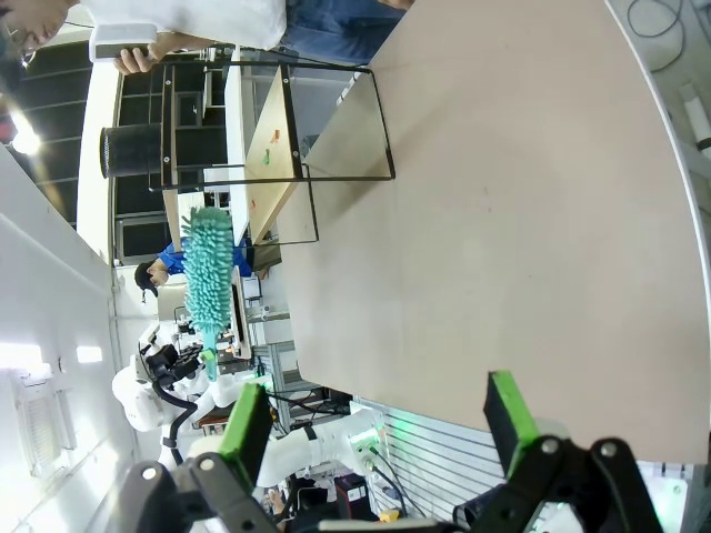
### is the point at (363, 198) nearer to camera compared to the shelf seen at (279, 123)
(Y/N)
N.

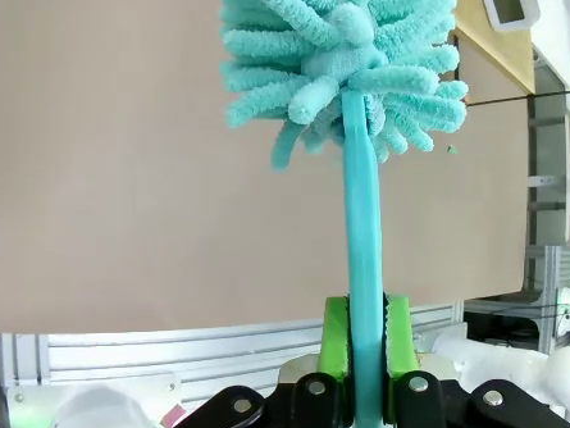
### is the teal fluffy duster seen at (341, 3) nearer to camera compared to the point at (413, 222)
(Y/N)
Y.

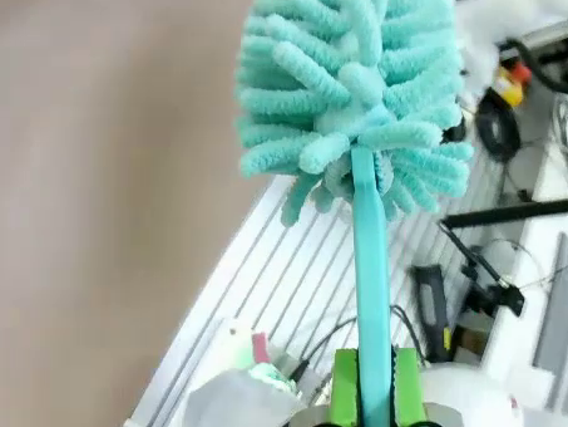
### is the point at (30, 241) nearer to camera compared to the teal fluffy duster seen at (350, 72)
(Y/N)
N.

